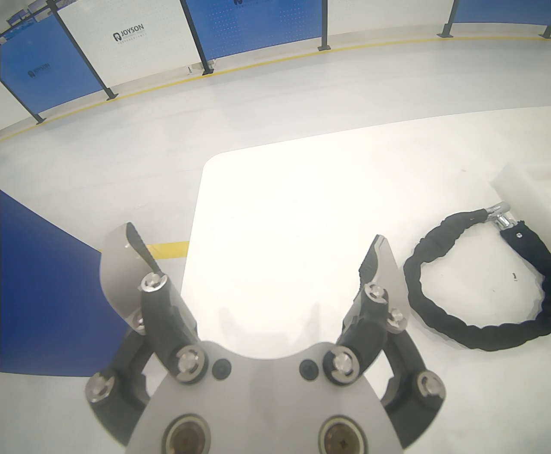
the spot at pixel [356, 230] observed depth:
0.338 m
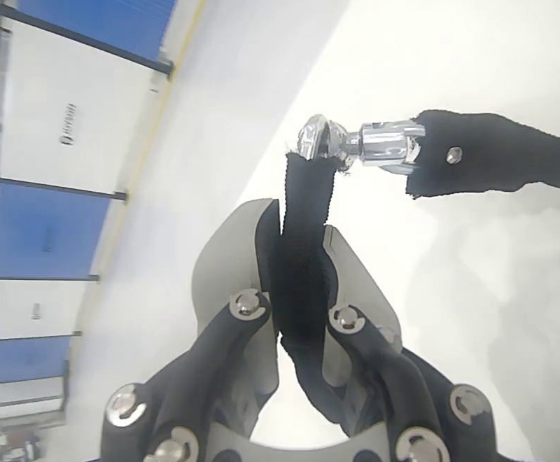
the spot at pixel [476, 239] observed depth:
0.202 m
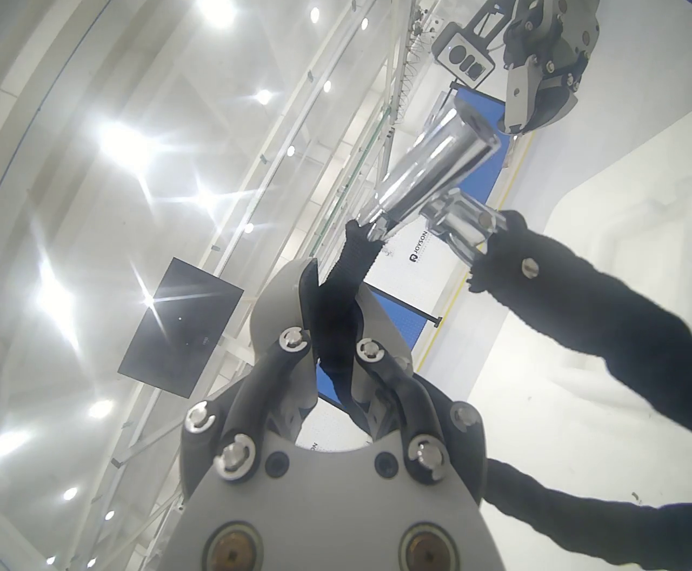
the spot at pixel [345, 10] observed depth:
4.053 m
